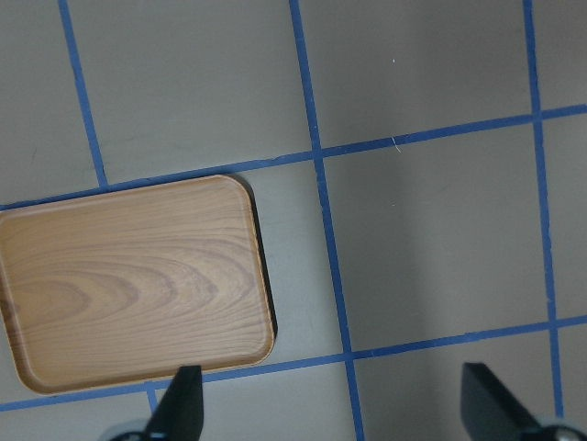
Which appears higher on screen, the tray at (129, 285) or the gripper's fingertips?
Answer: The tray at (129, 285).
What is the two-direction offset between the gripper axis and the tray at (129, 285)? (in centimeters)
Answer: Left by 20.5 cm / down by 5.0 cm.
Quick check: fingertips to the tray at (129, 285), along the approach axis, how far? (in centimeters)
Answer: 32.6 cm.
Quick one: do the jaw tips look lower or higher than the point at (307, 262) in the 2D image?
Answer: Lower.
